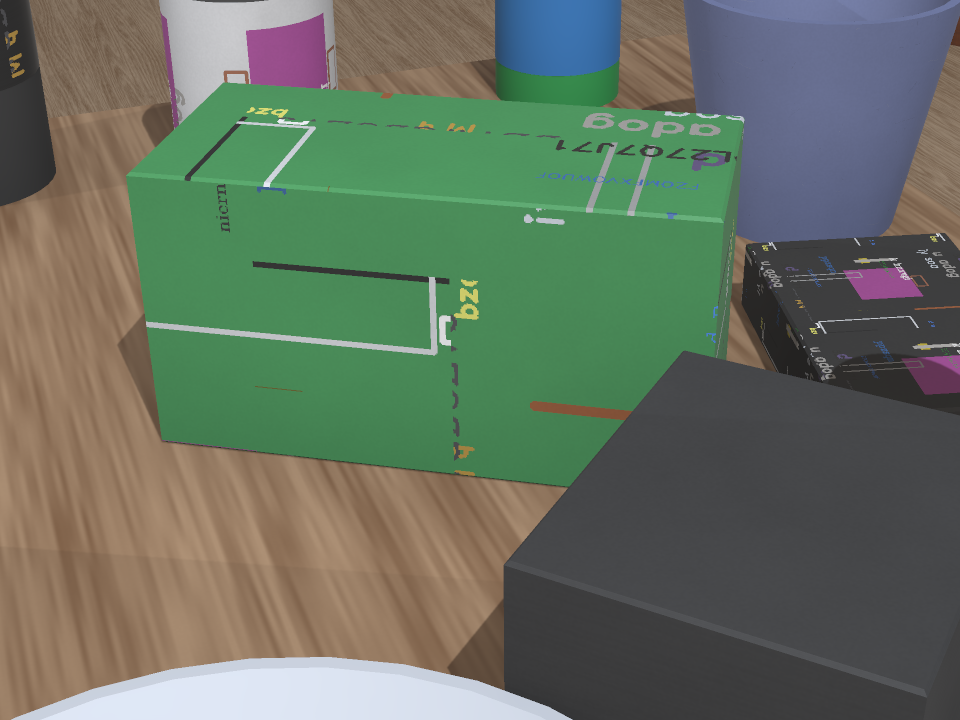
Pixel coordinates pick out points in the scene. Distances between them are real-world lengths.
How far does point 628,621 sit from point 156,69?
289.0 centimetres

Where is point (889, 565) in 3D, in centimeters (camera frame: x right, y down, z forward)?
(7.2, 3.6, 27.5)

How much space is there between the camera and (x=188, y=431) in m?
0.40

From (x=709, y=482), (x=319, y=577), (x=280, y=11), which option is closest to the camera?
(x=709, y=482)

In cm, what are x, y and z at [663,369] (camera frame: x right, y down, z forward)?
(4.3, 0.2, 36.3)

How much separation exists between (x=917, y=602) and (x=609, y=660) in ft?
0.18

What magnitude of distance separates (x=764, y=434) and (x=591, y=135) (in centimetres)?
10.6

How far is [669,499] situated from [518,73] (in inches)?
13.55

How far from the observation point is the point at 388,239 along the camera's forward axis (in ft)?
1.19

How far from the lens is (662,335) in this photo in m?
0.36

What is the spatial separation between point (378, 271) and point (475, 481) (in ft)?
0.20

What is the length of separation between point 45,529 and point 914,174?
2327 millimetres

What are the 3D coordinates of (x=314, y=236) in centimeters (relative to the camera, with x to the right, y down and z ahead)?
(-3.9, -2.9, 36.6)

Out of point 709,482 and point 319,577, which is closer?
point 709,482

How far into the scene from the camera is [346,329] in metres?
0.38

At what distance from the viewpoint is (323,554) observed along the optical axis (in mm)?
364

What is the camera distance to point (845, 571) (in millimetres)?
273

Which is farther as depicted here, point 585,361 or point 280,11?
point 280,11

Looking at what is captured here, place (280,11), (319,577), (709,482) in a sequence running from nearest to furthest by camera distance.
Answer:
(709,482)
(319,577)
(280,11)

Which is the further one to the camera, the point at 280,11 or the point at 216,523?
the point at 280,11

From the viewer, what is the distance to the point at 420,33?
10.462 ft

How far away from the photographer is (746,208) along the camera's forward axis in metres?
0.50

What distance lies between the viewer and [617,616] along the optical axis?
0.27 meters
